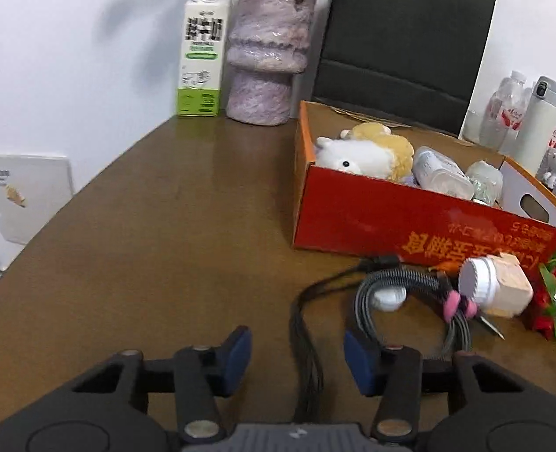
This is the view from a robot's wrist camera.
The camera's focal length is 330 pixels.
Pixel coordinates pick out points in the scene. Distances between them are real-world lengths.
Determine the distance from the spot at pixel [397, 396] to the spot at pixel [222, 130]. about 0.465 meters
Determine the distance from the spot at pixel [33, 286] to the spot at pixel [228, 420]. about 0.165 meters
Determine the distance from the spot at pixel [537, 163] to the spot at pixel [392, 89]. about 0.301 meters
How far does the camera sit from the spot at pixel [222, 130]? about 0.478 meters
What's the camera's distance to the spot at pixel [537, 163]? about 0.451 meters
